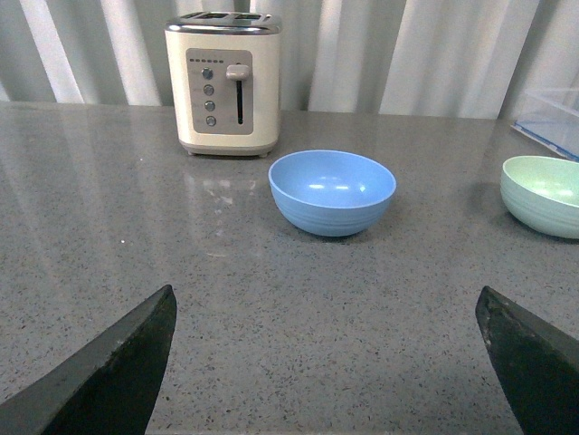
How far must the end effector move forward until its tips are level with the blue bowl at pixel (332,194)? In cm, please. Number only. 32.7
The blue bowl right of the gripper? Answer yes or no. Yes
